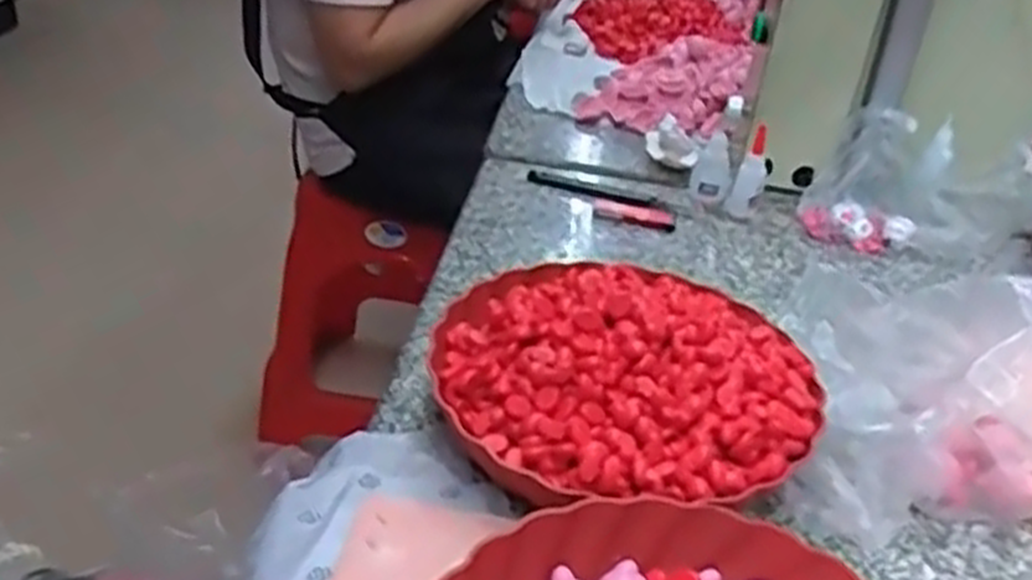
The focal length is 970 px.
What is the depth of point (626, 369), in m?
0.57
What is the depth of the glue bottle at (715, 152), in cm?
93.6
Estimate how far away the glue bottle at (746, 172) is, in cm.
89.6
